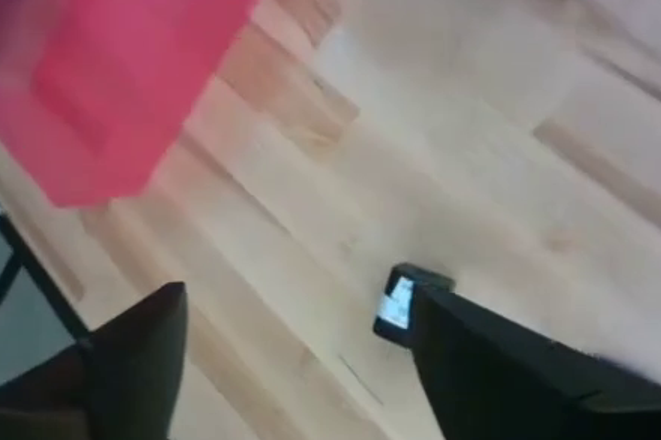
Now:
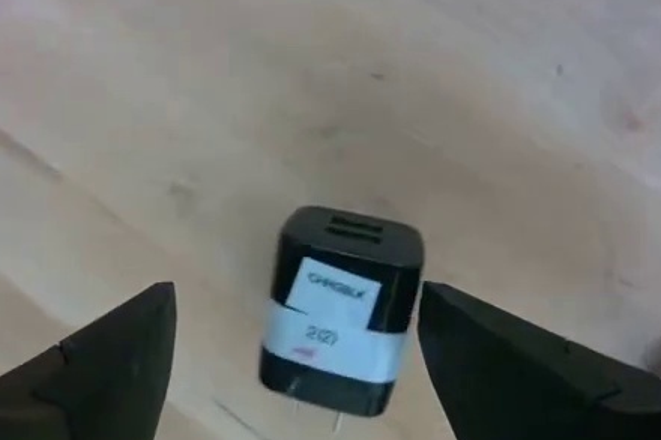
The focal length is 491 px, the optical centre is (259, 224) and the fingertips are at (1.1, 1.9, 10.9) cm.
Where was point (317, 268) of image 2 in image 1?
[406, 281]
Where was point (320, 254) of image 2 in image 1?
[409, 275]
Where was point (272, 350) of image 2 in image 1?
[381, 317]
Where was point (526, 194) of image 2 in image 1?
[505, 269]
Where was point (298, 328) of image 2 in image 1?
[394, 307]
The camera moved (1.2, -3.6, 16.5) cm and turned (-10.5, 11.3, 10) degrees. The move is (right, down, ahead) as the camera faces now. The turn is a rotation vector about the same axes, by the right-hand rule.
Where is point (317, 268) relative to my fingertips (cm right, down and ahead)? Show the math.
Same point in image 1: (406, 281)
Lens distortion: small
With the camera's turn undone = (406, 281) rotated by (10.5, -11.3, -10) degrees = (305, 173)
Shift in y = 173 − 268 = -95 px
Pixels from centre = 173 − 224 = -51 px
Depth = (focal length × move down − pixels from centre × move ahead) / shift = (491 × (-3.6) − (-51) × 16.5) / (-95) = (-1767.6 − (-841.5)) / (-95) = -926.1 / (-95) = 9.7 cm
Right of the camera = (x − centre x) × depth / focal length = (317 − 259) × 9.7 / 491 = 1.1 cm
Down from the camera = (y − centre y) × depth / focal length = (268 − 224) × 9.7 / 491 = 0.9 cm
From the fingertips = (right, down, depth) − fingertips = (1.1, 0.9, 9.7) − (1.1, 1.9, 10.9) = (0.0, -1.0, -1.2) cm
Between the fingers? maybe
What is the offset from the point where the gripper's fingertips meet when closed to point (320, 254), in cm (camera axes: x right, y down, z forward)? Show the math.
Same point in image 1: (409, 275)
Lens distortion: small
With the camera's turn undone = (409, 275) rotated by (10.5, -11.3, -10) degrees = (307, 167)
Shift in y = 167 − 254 = -87 px
Pixels from centre = 167 − 224 = -57 px
Depth = (focal length × move down − pixels from centre × move ahead) / shift = (491 × (-3.6) − (-57) × 16.5) / (-87) = (-1767.6 − (-940.5)) / (-87) = -827.1 / (-87) = 9.5 cm
Right of the camera = (x − centre x) × depth / focal length = (320 − 259) × 9.5 / 491 = 1.2 cm
Down from the camera = (y − centre y) × depth / focal length = (254 − 224) × 9.5 / 491 = 0.6 cm
From the fingertips = (right, down, depth) − fingertips = (1.2, 0.6, 9.5) − (1.1, 1.9, 10.9) = (0.1, -1.3, -1.4) cm
Between the fingers? maybe
